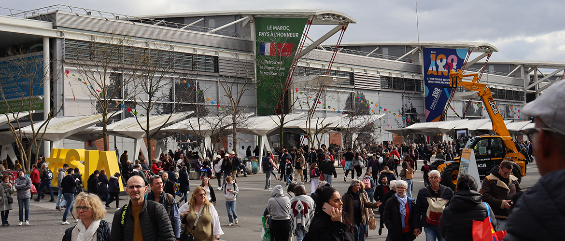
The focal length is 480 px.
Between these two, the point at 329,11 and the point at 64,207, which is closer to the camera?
the point at 64,207

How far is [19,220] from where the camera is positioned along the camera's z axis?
13.4 metres

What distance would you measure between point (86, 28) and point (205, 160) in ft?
51.2

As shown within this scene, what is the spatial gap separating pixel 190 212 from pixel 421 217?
3.42m

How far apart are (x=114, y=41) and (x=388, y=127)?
32.8 metres

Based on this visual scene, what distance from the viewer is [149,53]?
30.4 metres

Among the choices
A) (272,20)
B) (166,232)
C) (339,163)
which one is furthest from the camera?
(272,20)

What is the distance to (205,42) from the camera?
41750mm

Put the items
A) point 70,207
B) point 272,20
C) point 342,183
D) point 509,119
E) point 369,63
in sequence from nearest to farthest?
1. point 70,207
2. point 342,183
3. point 272,20
4. point 369,63
5. point 509,119

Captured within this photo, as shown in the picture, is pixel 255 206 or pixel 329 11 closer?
pixel 255 206

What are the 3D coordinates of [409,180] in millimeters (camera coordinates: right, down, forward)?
(4221, 1986, 15844)

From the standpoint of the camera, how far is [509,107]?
69.3 m

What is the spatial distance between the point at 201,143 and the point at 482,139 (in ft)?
83.5

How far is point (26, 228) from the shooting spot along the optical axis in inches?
497

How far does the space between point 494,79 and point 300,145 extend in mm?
39604

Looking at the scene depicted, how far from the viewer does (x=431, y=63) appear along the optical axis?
56.2 m

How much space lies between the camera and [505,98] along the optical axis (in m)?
69.2

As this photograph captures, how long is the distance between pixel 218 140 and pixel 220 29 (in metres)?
14.4

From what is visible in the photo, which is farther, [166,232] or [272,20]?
[272,20]

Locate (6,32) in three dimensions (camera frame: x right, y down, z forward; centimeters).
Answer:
(-1885, -601, 3244)

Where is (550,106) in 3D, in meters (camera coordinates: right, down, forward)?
(0.77, -0.04, 1.37)

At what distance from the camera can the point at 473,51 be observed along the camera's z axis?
5719 cm

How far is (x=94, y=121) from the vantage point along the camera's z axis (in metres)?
26.2
